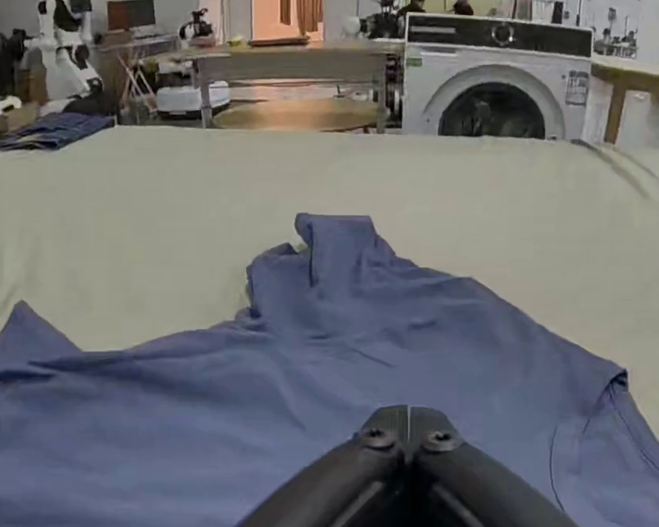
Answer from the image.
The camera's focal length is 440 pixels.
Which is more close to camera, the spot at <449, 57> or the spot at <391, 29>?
the spot at <449, 57>
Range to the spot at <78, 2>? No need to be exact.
294 cm
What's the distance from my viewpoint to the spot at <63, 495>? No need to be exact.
23 cm
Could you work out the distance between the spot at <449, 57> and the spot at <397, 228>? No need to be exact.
91 cm
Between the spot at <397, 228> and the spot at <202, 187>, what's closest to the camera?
the spot at <397, 228>
